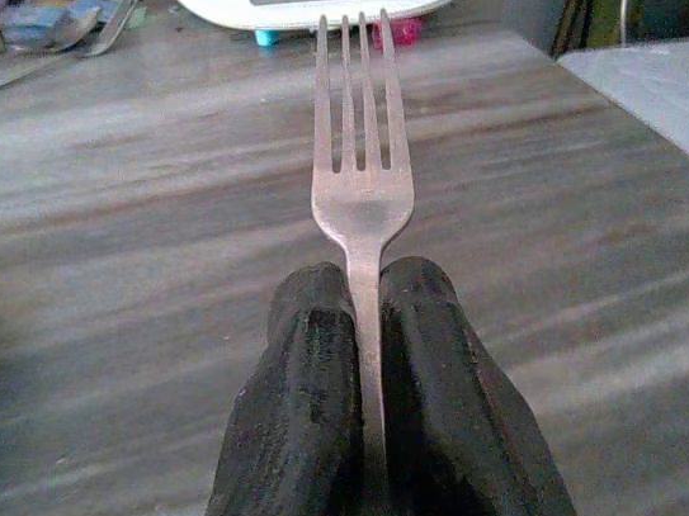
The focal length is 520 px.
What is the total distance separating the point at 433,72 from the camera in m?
0.303

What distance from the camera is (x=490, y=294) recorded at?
159mm

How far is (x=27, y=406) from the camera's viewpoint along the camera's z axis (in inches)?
5.37

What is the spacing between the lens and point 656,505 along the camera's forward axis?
111 millimetres

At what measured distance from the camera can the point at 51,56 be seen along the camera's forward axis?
14.66 inches

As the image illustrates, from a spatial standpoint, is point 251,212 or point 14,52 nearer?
point 251,212

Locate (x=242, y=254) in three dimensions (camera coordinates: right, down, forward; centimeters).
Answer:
(-3.6, -0.1, 18.1)

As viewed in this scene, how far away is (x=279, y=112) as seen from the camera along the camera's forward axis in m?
0.273

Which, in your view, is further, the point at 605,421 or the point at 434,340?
the point at 605,421

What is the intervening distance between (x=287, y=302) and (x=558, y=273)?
11.3 centimetres

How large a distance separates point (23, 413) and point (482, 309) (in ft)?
0.435

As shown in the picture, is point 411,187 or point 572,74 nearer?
point 411,187

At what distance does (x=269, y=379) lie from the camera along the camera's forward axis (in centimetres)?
6.6

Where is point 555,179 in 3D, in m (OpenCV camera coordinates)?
(0.084, -0.032, 0.209)

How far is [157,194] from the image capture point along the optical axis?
216mm

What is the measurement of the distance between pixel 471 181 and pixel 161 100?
0.635 feet

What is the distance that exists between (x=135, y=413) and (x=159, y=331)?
0.029 m

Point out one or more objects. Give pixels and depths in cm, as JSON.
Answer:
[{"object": "metal fork", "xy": [359, 173], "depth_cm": 13.0}]
